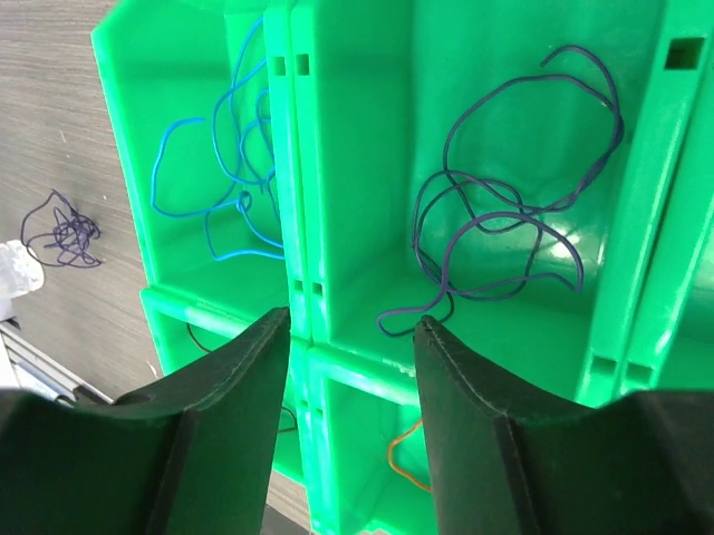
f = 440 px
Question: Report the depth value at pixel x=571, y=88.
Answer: Roughly 17.9 cm

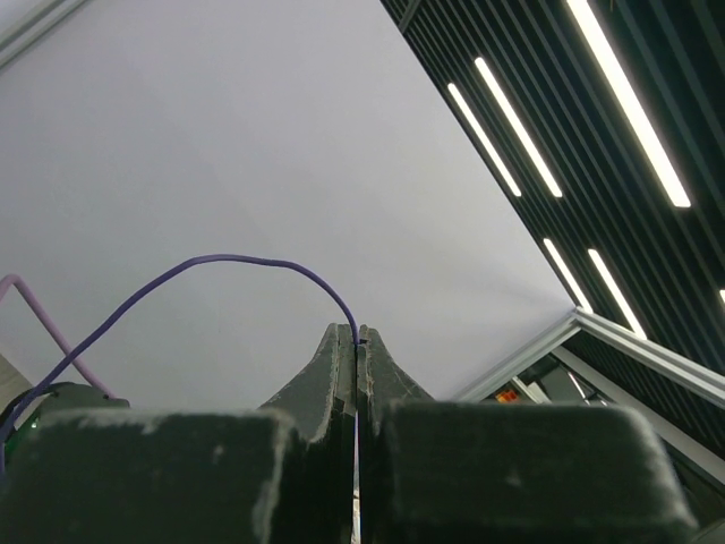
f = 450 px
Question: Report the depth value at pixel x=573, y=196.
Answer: Roughly 329.3 cm

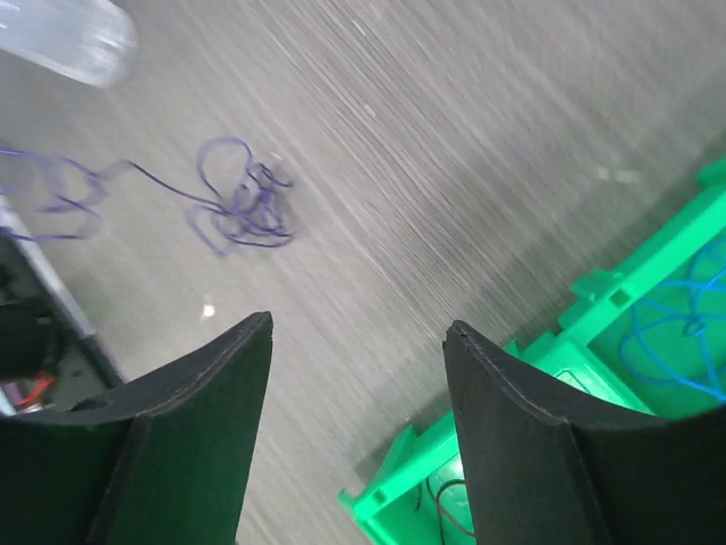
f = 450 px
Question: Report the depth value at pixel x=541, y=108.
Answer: Roughly 26.8 cm

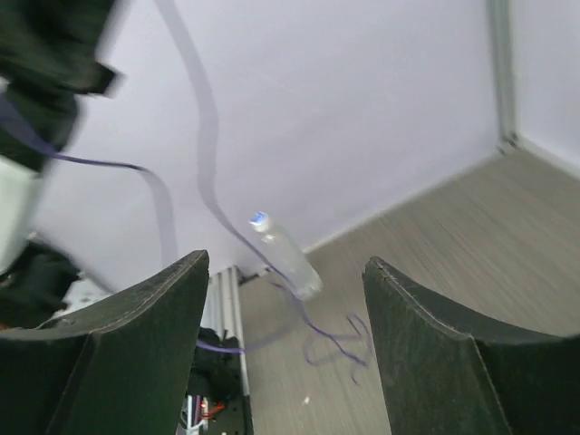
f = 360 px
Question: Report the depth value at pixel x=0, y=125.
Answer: Roughly 29.2 cm

